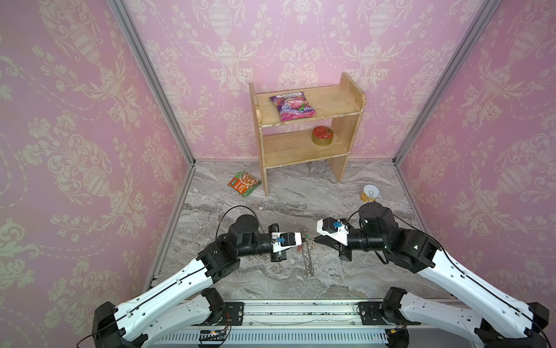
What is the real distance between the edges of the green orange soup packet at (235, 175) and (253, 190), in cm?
13.6
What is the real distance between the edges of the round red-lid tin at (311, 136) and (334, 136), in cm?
10.6
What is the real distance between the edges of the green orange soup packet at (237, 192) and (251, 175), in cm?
11.5
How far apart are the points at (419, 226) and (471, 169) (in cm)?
31.8
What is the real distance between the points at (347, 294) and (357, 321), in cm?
8.4
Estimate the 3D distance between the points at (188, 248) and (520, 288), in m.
1.126
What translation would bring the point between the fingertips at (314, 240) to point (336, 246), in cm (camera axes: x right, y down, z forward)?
5.2, 0.4, -5.2
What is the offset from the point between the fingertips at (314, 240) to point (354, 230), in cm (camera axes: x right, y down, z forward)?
9.4, -4.6, -7.1
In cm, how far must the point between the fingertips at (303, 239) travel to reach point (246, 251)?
17.9
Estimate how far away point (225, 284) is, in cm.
81.2
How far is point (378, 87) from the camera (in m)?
0.942
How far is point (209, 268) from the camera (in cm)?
49.4
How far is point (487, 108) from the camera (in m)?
0.735
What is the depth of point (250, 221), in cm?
52.7
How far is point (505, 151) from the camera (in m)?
0.671
